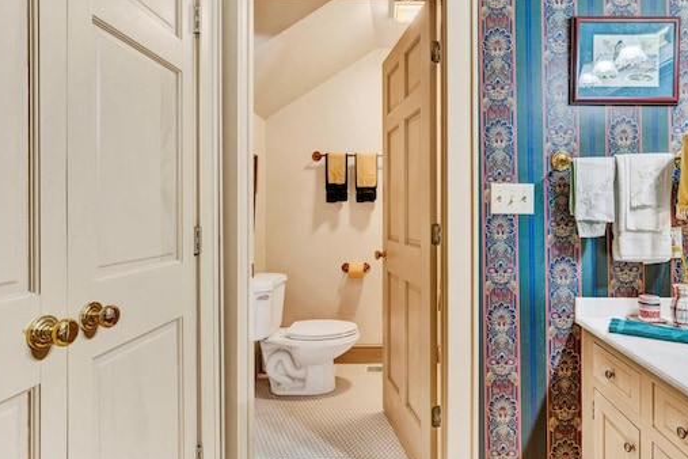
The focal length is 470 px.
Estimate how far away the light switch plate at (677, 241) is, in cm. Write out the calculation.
Opposite edges: (676, 226), (677, 259)
Actual size ≈ 11.5 cm
Size in pixels = √((677 - 676)² + (259 - 226)²) = 33 px
Distance from the camera = focal length · actual size / size in pixels = 470 · 11.5 / 33 = 163.8 cm
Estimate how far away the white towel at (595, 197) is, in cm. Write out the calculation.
Opposite edges: (593, 157), (592, 238)
Actual size ≈ 27.9 cm
Size in pixels = √((593 - 592)² + (238 - 157)²) = 81 px
Distance from the camera = focal length · actual size / size in pixels = 470 · 27.9 / 81 = 161.9 cm
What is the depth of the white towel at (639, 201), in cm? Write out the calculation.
Opposite edges: (644, 153), (641, 263)
Actual size ≈ 37.7 cm
Size in pixels = √((644 - 641)² + (263 - 153)²) = 110 px
Distance from the camera = focal length · actual size / size in pixels = 470 · 37.7 / 110 = 161.1 cm
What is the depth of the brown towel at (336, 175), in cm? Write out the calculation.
Opposite edges: (336, 152), (337, 202)
Actual size ≈ 35.0 cm
Size in pixels = √((337 - 336)² + (202 - 152)²) = 50 px
Distance from the camera = focal length · actual size / size in pixels = 470 · 35.0 / 50 = 329.0 cm
